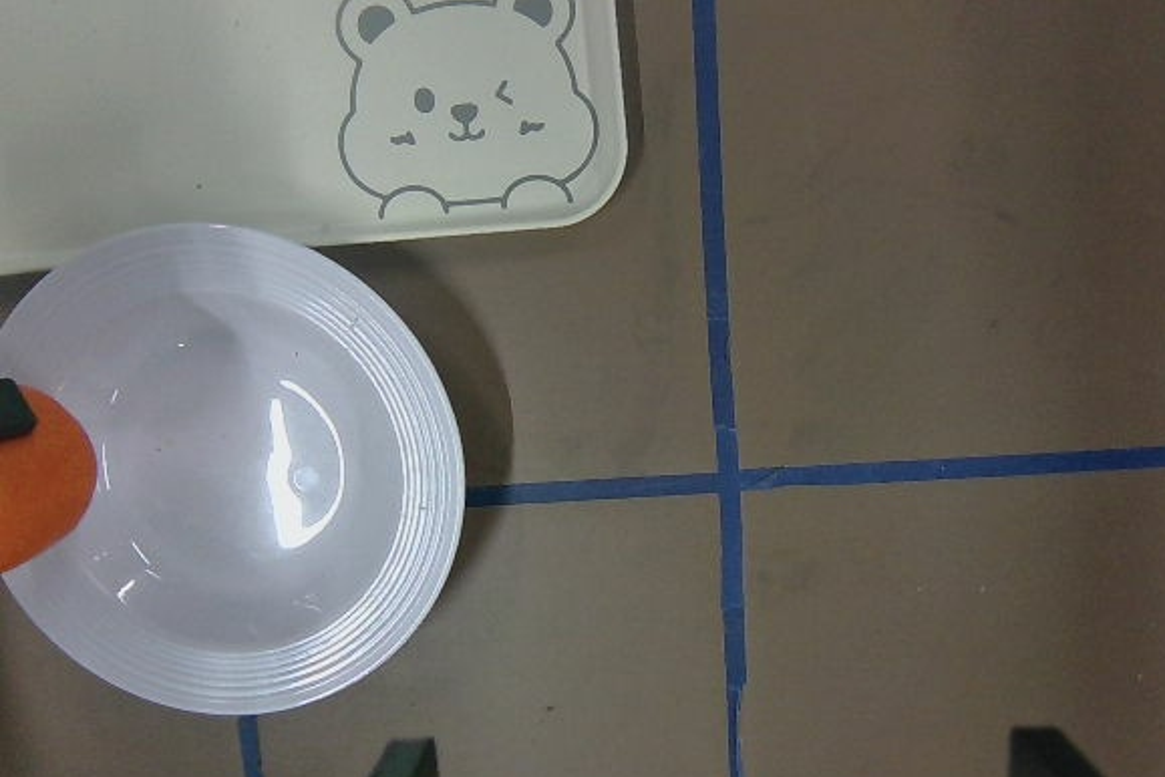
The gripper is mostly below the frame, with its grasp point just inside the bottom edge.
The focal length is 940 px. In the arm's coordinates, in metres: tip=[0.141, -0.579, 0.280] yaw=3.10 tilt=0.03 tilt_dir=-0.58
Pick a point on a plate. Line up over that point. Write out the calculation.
Plate: at (262, 536)
Going straight down, the gripper lands at: (692, 482)
Gap right in the picture ≈ -0.205 m
Gap up in the picture ≈ -0.023 m
Picture right, in the arm's axes = (cos(yaw), sin(yaw)) = (cos(3.10), sin(3.10)) = (-0.999, 0.042)
Picture up, in the arm's axes = (-sin(yaw), cos(yaw)) = (-0.042, -0.999)
Move = gap right × picture right + gap up × picture up = -0.205 × (-0.999, 0.042) + (-0.023) × (-0.042, -0.999) = (0.206, 0.014) m
Target = tip + move = (0.141, -0.579) + (0.206, 0.014) = (0.347, -0.565) m
Length of the move = √(0.206² + 0.014²) = 0.206 m
Lined up already (within 0.02 m)? 0.206 ≥ 0.02, so no
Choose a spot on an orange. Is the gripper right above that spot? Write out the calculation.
Orange: at (39, 480)
Going straight down, the gripper lands at: (692, 482)
Gap right in the picture ≈ -0.251 m
Gap up in the picture ≈ 0.020 m
Picture right, in the arm's axes = (cos(yaw), sin(yaw)) = (cos(3.10), sin(3.10)) = (-0.999, 0.042)
Picture up, in the arm's axes = (-sin(yaw), cos(yaw)) = (-0.042, -0.999)
Move = gap right × picture right + gap up × picture up = -0.251 × (-0.999, 0.042) + 0.020 × (-0.042, -0.999) = (0.250, -0.031) m
Target = tip + move = (0.141, -0.579) + (0.250, -0.031) = (0.391, -0.610) m
Length of the move = √(0.250² + (-0.031)²) = 0.252 m
Lined up (within 0.02 m)? 0.252 ≥ 0.02, so no
